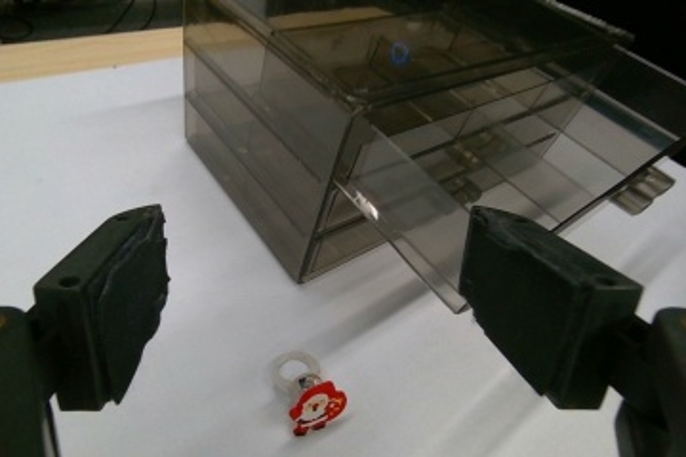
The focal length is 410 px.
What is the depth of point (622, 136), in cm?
26.3
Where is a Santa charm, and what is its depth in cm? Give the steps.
Location: (319, 404)
Edges: (297, 353), (323, 425)
Apparent span = sqrt((323 - 297)^2 + (425 - 353)^2) = 77 px
Real span ≈ 3.0 cm
Depth = focal length * real span / apparent span = 410 * 3.0 / 77 = 16.0 cm
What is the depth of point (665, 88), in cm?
23.9
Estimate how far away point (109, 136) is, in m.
0.27
